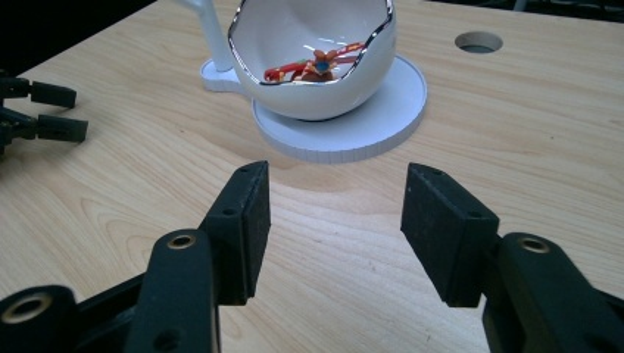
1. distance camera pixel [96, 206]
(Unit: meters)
0.276 meters.
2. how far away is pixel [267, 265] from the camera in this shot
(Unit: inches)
8.7 inches.
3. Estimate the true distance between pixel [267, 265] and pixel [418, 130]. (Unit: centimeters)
17.4 centimeters.
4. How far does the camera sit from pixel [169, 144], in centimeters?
31.6 centimeters.
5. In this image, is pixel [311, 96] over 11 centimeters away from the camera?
Yes.
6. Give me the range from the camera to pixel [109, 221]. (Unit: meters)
0.264 meters.
